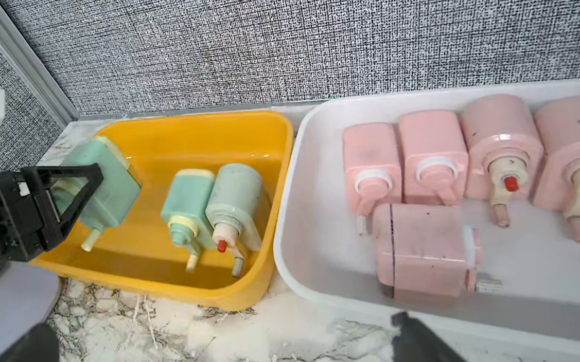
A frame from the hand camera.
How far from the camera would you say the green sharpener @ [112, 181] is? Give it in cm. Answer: 32.7 centimetres
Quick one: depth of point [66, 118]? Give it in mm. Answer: 756 millimetres
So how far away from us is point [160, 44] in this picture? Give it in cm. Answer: 59.2 centimetres
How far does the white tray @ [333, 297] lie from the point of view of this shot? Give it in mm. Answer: 302 millimetres
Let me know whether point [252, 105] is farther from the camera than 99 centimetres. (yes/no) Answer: no
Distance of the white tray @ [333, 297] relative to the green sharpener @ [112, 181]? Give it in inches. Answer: 9.1 inches
